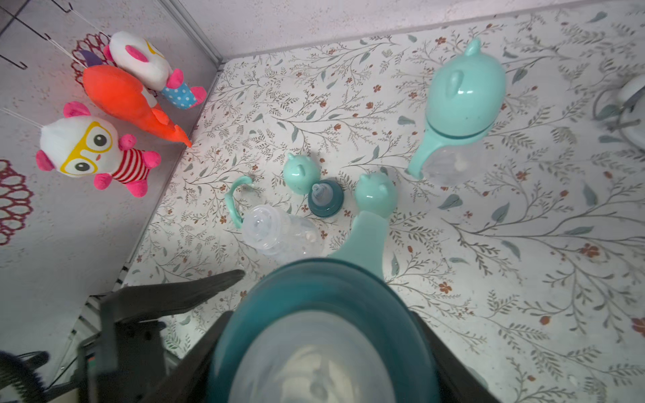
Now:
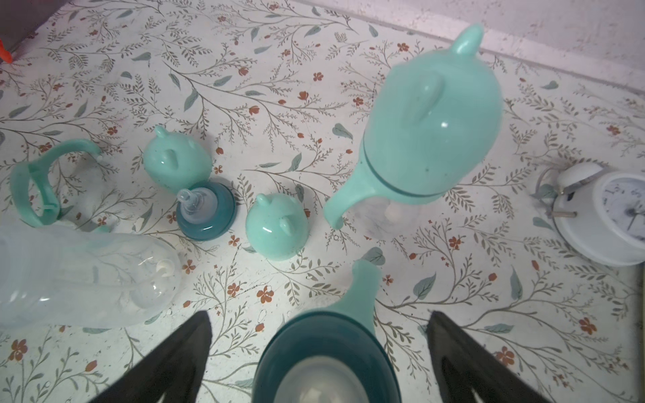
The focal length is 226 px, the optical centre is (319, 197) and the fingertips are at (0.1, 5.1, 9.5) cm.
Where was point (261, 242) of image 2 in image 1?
[368, 205]
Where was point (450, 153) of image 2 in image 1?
[475, 107]
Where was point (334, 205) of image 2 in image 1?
[414, 163]
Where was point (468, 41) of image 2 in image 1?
[473, 47]
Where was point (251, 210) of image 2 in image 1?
[356, 188]
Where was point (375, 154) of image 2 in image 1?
[435, 121]
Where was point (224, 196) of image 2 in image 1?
[335, 186]
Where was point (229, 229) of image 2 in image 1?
[342, 207]
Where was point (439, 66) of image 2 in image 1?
[458, 65]
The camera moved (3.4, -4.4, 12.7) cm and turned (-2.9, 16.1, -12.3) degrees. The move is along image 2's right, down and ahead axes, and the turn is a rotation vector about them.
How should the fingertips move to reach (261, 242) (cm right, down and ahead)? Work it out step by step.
In image 1: (368, 205)
Lens distortion: small
Corrected for the turn = (368, 205) rotated by (2.9, -16.1, 12.3) degrees = (303, 197)
Parallax in y = 197 - 242 = -45 px
Pixels from centre = 197 - 197 = 0 px
Depth = (focal length * move down - pixels from centre * move ahead) / parallax = (226 * (-4.4) - 0 * 12.7) / (-45) = (-994.4 - 0) / (-45) = -994.4 / (-45) = 22.1 cm
Right of the camera ≈ -5.7 cm
Down from the camera ≈ 4.1 cm
Offset = (right, down, depth) - fingertips = (-5.7, 4.1, 22.1) - (0.1, 5.1, 9.5) = (-5.8, -1.0, 12.6) cm
Would closing now pinch that exact spot? no
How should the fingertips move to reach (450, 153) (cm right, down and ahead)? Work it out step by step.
In image 1: (475, 107)
Lens distortion: small
Corrected for the turn = (475, 107) rotated by (2.9, -16.1, 12.3) degrees = (411, 132)
Parallax in x = 411 - 450 = -39 px
Pixels from centre = 411 - 319 = 92 px
Depth = (focal length * move right - pixels from centre * move ahead) / parallax = (226 * 3.4 - 92 * 12.7) / (-39) = (768.4 - 1168.4) / (-39) = -400 / (-39) = 10.3 cm
Right of the camera = (x - centre x) * depth / focal length = (450 - 319) * 10.3 / 226 = 6.0 cm
Down from the camera = (y - centre y) * depth / focal length = (153 - 197) * 10.3 / 226 = -2.0 cm
Offset = (right, down, depth) - fingertips = (6.0, -2.0, 10.3) - (0.1, 5.1, 9.5) = (5.9, -7.1, 0.8) cm
Would closing now pinch that exact spot? no
